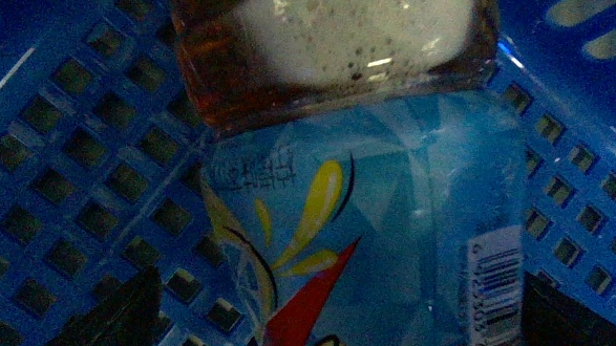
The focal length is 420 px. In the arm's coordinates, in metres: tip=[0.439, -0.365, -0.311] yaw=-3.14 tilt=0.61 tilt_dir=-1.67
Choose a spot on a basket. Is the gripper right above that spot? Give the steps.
Basket: pixel (81, 134)
Spot straight below the gripper: (327, 283)
Offset right in the picture ≈ -0.071 m
Offset up in the picture ≈ 0.039 m
Picture right, in the arm's axes = (cos(yaw), sin(yaw)) = (cos(-3.14), sin(-3.14)) = (-1.000, -0.002)
Picture up, in the arm's axes = (-sin(yaw), cos(yaw)) = (0.002, -1.000)
Move = offset right × picture right + offset up × picture up = -0.071 × (-1.000, -0.002) + 0.039 × (0.002, -1.000) = (0.071, -0.039) m
Target = tip + move = (0.439, -0.365) + (0.071, -0.039) = (0.510, -0.404) m
Distance to move = √(0.071² + (-0.039)²) = 0.081 m
Lined up (within 0.02 m)? 0.081 ≥ 0.02, so no
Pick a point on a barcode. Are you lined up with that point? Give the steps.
Barcode: pixel (494, 253)
Spot straight below the gripper: (327, 283)
Offset right in the picture ≈ 0.024 m
Offset up in the picture ≈ 0.009 m
Picture right, in the arm's axes = (cos(yaw), sin(yaw)) = (cos(-3.14), sin(-3.14)) = (-1.000, -0.002)
Picture up, in the arm's axes = (-sin(yaw), cos(yaw)) = (0.002, -1.000)
Move = offset right × picture right + offset up × picture up = 0.024 × (-1.000, -0.002) + 0.009 × (0.002, -1.000) = (-0.024, -0.009) m
Target = tip + move = (0.439, -0.365) + (-0.024, -0.009) = (0.415, -0.374) m
Distance to move = √((-0.024)² + (-0.009)²) = 0.026 m
Lined up (within 0.02 m)? 0.026 ≥ 0.02, so no
